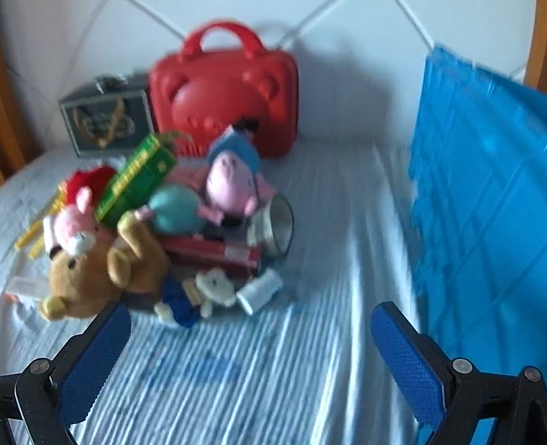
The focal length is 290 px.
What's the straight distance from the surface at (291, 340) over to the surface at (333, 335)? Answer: 5.2 centimeters
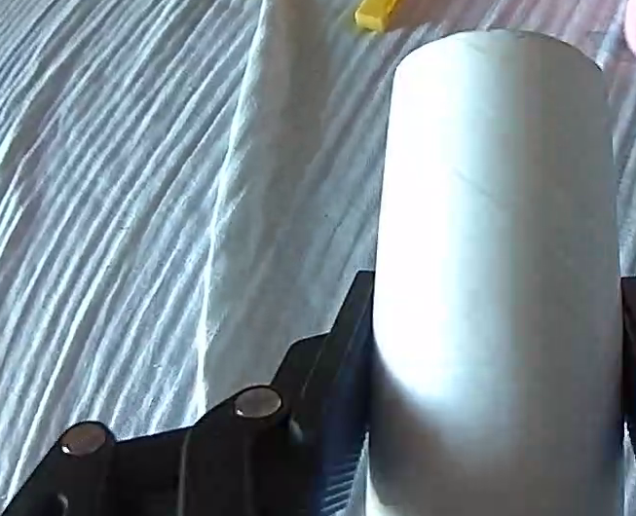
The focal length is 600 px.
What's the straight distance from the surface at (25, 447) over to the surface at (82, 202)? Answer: 10.0 centimeters
